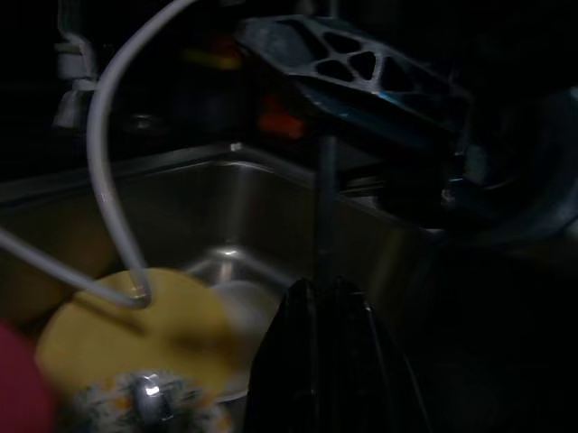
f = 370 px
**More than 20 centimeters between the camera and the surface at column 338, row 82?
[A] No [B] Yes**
[A]

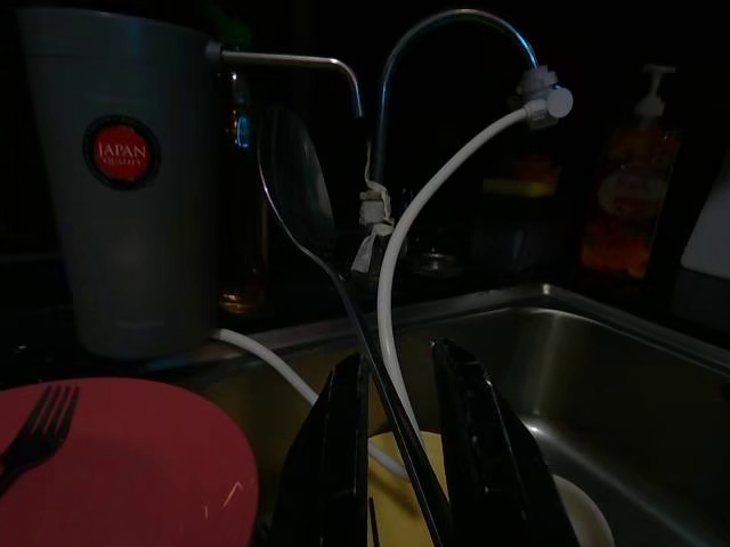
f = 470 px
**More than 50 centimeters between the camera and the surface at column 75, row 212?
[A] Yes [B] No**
[B]

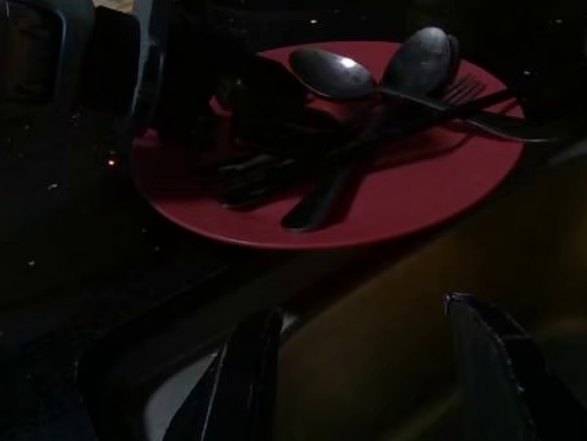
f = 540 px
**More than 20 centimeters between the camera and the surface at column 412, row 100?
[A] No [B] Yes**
[B]

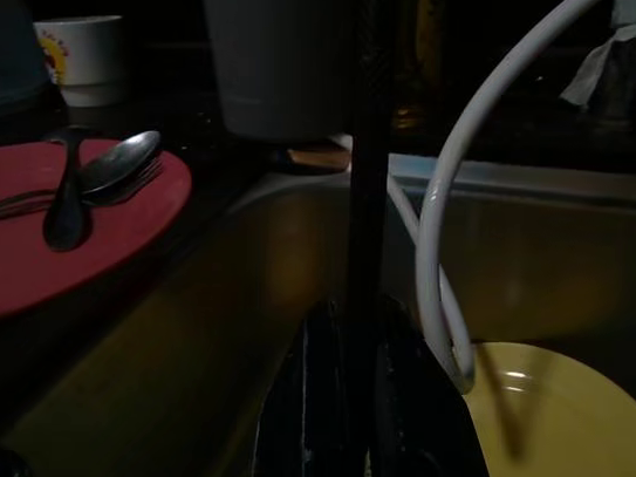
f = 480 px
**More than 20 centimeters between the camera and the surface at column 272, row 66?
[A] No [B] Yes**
[B]

